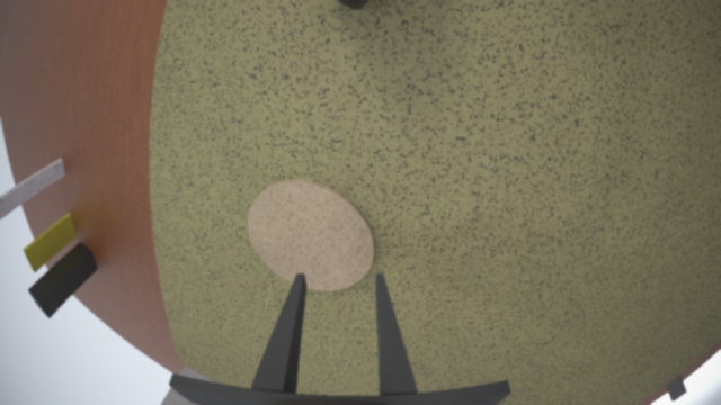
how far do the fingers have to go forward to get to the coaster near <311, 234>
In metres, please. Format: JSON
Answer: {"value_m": 0.052}
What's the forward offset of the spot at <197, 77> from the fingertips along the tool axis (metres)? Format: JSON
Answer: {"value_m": 0.082}
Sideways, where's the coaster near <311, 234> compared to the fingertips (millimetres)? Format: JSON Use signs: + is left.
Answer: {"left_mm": 22}
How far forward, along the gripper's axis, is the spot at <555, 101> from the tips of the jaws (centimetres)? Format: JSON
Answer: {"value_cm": 3.9}
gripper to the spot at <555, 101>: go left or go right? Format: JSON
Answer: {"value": "right"}
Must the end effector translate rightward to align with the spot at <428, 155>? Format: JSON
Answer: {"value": true}
